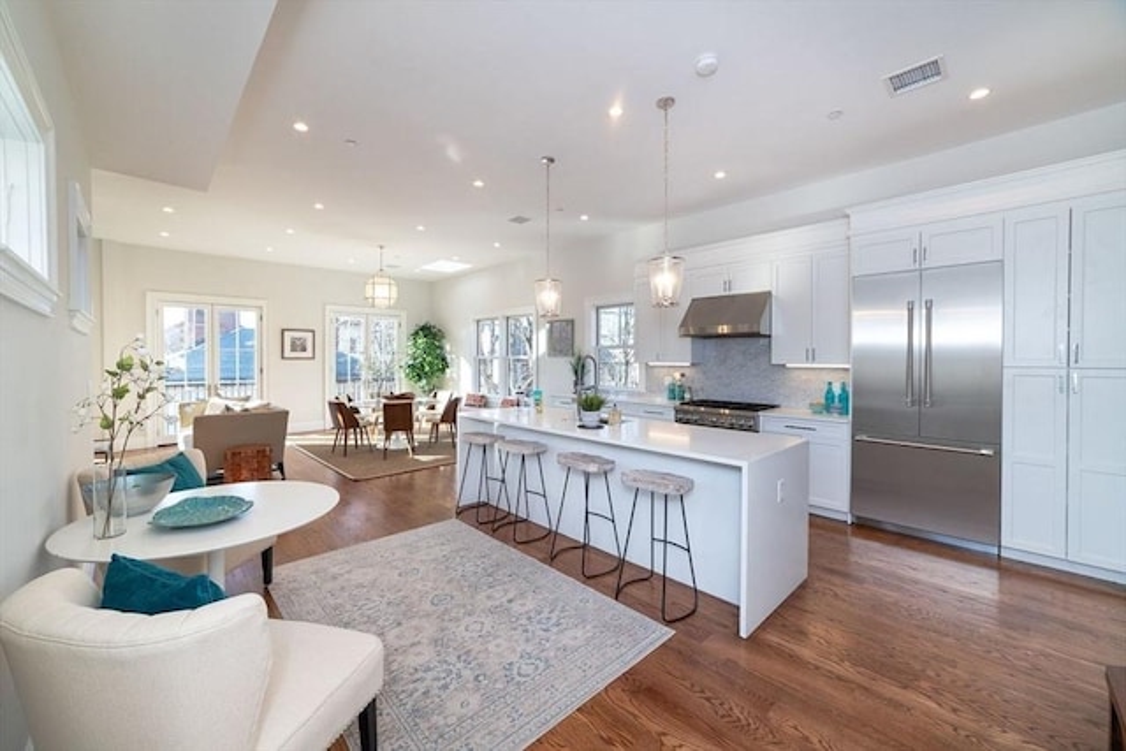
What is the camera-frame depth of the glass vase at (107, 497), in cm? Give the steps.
Edge pixels: (109, 463), (109, 538)
Real span parallel to the image plane ≈ 27.9 cm
Span in the image = 538 - 463 = 75 px
Focal length ≈ 470 px
Distance = focal length · real span / span in the image = 470 · 27.9 / 75 = 174.8 cm
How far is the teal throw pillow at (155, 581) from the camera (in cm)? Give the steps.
Edge pixels: (105, 572), (226, 597)
Real span parallel to the image plane ≈ 32.1 cm
Span in the image = √((226 - 105)² + (597 - 572)²) = 124 px
Distance = focal length · real span / span in the image = 470 · 32.1 / 124 = 121.7 cm
